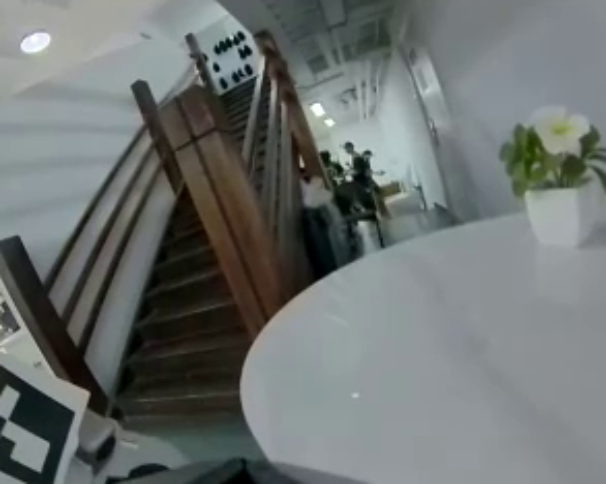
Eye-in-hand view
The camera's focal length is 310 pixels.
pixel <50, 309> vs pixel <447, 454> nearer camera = pixel <447, 454>
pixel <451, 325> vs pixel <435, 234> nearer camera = pixel <451, 325>
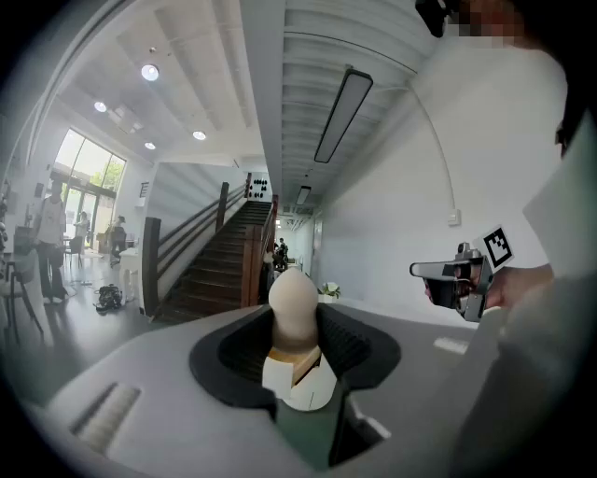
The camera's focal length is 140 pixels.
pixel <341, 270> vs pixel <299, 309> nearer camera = pixel <299, 309>
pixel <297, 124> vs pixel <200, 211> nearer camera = pixel <297, 124>
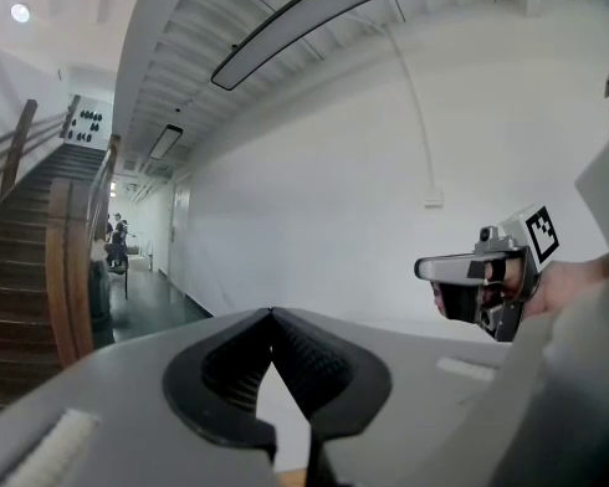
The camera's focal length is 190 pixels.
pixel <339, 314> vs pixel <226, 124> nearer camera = pixel <339, 314>
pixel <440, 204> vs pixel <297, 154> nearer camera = pixel <440, 204>
